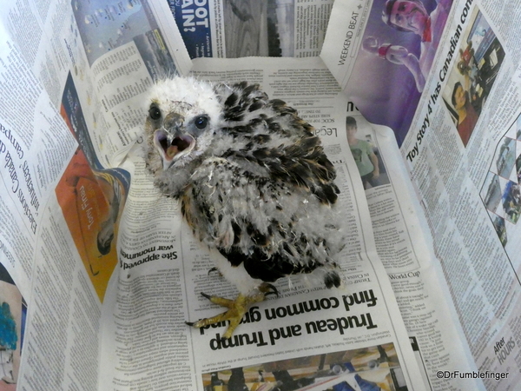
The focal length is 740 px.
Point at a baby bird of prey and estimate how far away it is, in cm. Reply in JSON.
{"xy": [245, 184], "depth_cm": 60.8}
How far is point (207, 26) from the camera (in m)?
0.835
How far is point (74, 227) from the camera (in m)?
0.682
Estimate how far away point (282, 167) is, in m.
0.625
